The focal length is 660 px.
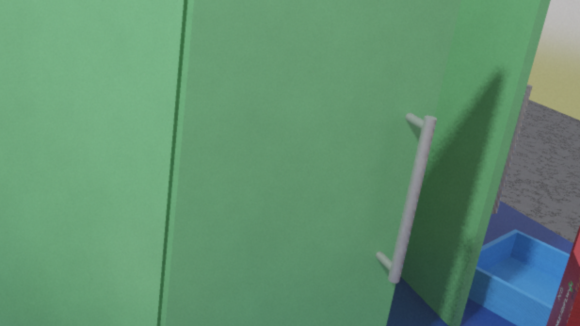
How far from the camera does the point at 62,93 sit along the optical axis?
56.7 centimetres

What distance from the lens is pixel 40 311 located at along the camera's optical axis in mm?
663

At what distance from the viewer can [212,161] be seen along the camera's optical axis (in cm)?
52.6

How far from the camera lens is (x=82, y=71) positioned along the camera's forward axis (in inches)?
21.57

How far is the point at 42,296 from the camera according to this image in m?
0.66

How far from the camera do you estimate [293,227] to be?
0.59 m

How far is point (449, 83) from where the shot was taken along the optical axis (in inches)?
31.90

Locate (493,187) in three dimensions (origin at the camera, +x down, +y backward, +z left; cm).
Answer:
(2.9, -75.1, -23.6)

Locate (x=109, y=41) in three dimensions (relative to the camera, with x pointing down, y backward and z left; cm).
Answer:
(-9.6, -52.4, 14.3)

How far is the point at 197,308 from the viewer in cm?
57.8

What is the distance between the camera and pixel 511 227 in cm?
113.4

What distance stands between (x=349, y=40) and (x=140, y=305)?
29.5cm

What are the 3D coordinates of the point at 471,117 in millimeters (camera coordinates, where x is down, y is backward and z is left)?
(-55, -774, -217)
